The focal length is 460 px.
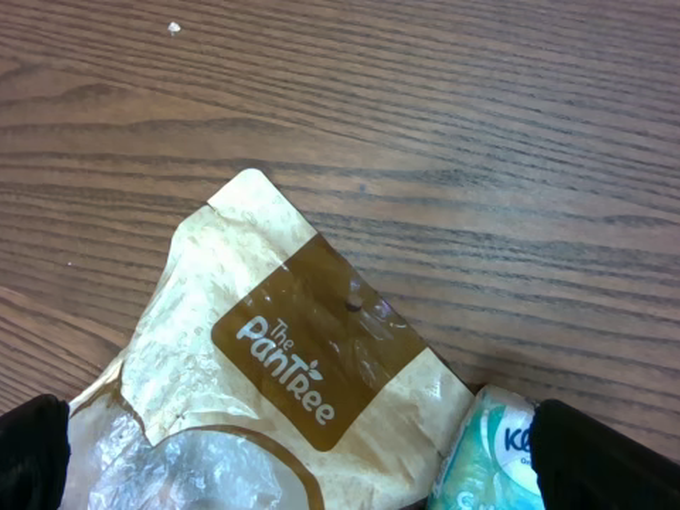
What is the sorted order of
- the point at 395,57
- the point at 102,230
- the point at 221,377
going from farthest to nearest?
the point at 102,230
the point at 395,57
the point at 221,377

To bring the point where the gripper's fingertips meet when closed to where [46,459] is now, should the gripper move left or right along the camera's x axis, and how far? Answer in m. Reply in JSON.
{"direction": "left", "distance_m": 0.049}

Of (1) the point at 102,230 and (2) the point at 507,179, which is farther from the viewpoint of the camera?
(1) the point at 102,230

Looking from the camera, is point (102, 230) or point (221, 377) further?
point (102, 230)

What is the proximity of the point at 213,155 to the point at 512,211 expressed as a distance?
0.138 meters

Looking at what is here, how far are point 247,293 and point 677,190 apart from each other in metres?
0.176

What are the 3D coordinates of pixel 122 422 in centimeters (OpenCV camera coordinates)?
(-9.1, 7.0, 18.7)

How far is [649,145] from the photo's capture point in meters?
0.189

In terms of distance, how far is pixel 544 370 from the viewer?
196 mm

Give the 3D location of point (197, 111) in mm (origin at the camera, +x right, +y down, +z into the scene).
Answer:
(-69, -70, 218)

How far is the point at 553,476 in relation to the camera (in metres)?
0.089

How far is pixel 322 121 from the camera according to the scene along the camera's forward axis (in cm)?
20.9

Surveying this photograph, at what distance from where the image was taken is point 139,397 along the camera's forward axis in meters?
0.184

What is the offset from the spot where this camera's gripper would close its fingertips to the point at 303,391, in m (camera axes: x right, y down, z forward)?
(-0.009, 0.021, 0.093)

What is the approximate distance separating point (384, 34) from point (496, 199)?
0.087 m

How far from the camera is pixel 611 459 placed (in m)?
0.074

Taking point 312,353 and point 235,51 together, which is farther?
point 235,51

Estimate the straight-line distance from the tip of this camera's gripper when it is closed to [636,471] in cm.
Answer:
5.6

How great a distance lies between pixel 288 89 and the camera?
0.692 ft

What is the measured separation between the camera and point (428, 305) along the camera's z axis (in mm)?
203

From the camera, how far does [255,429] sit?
181mm

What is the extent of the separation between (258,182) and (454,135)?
0.089m

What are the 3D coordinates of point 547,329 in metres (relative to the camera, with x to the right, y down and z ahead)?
(0.086, 0.031, 0.196)

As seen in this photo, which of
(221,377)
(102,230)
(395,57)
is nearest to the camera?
(221,377)

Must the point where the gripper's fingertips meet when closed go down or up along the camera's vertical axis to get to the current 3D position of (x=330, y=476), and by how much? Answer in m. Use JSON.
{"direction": "down", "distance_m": 0.054}

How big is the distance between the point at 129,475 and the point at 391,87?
20.3 centimetres

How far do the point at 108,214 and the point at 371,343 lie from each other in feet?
0.480
